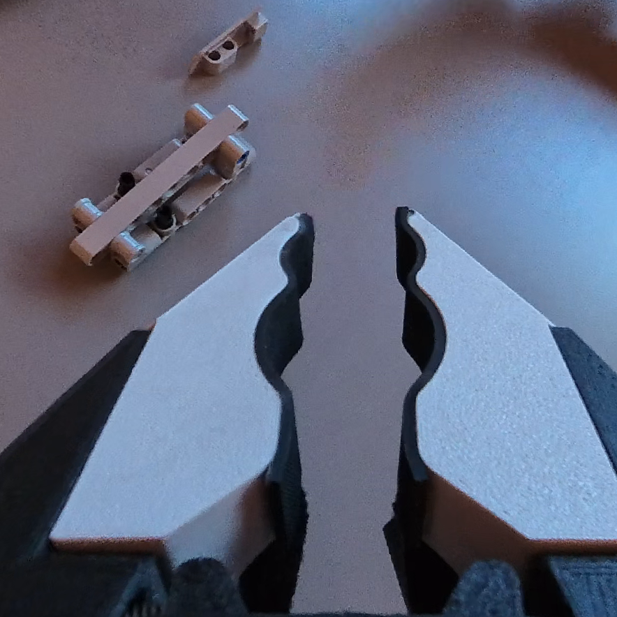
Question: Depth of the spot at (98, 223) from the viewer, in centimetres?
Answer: 17.8 cm

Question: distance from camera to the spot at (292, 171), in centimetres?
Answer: 21.7 cm

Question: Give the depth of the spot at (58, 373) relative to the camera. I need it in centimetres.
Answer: 18.0 cm

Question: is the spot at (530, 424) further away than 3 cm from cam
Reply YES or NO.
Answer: YES

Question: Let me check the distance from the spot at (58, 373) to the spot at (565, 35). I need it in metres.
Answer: 0.284 m

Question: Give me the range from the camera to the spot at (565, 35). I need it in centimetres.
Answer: 27.7 cm

